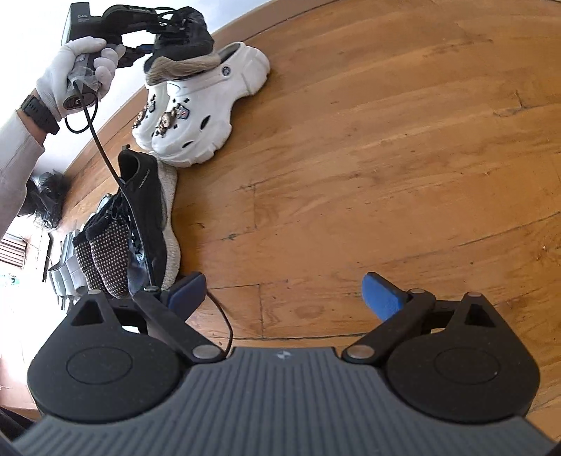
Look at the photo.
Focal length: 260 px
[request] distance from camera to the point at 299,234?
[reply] Somewhere near 30.8 centimeters.
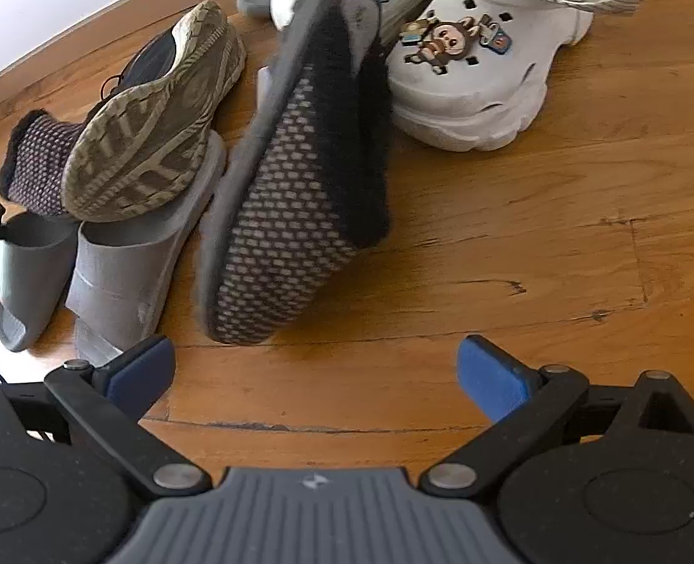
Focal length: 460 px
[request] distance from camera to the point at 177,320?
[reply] Somewhere near 40.5 centimeters.
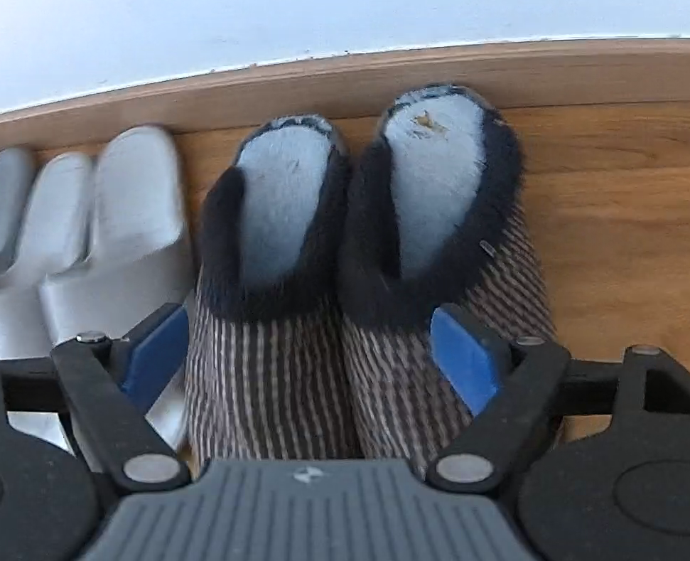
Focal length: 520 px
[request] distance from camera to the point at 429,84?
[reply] Somewhere near 28.7 centimeters.
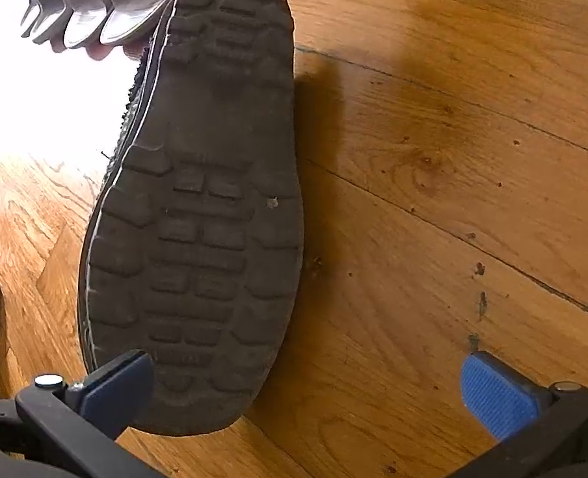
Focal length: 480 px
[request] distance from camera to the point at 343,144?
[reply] Somewhere near 27.3 centimeters.
